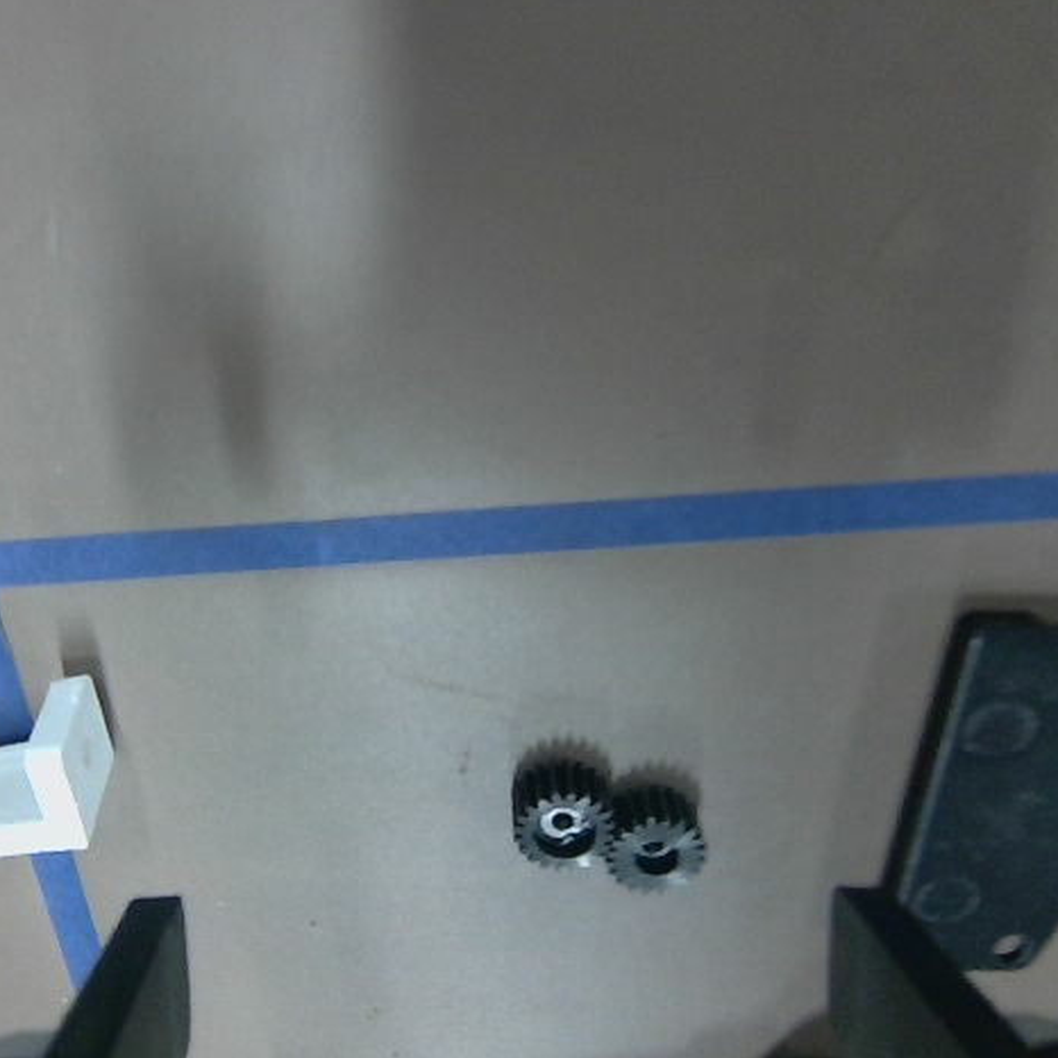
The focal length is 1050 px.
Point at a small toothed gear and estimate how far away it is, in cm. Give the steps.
Location: (657, 850)
Endpoints: (656, 786), (656, 891)
Span in pixels = 891 - 786 = 105 px
True span: about 2.3 cm
Depth = focal length * true span / span in pixels = 1050 * 2.3 / 105 = 23.0 cm
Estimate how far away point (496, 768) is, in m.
0.23
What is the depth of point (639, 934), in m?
0.25
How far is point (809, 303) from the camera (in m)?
0.18
